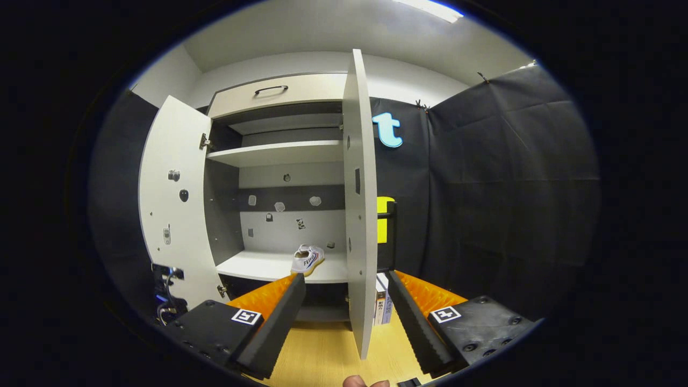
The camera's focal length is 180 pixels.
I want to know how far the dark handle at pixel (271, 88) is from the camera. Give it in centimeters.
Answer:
about 43 cm
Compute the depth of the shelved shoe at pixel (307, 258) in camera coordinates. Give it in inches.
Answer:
about 20 in
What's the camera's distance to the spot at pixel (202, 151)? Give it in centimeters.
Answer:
about 39 cm
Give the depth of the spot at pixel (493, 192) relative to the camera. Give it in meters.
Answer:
about 0.63 m
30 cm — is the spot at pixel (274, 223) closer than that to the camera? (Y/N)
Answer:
N
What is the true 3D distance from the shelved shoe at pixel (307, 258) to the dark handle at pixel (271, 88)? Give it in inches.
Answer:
about 26 in
